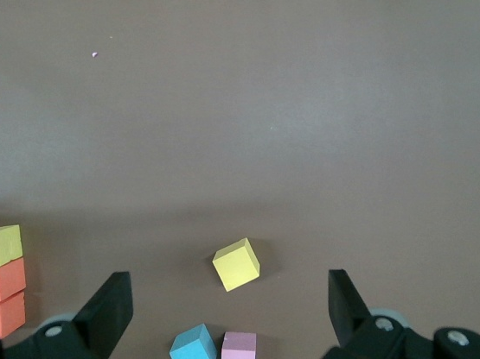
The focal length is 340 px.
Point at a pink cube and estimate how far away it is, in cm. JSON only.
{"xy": [240, 345], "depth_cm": 59.7}
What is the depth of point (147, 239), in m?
0.640
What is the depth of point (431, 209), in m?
0.620
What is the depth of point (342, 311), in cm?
12.5
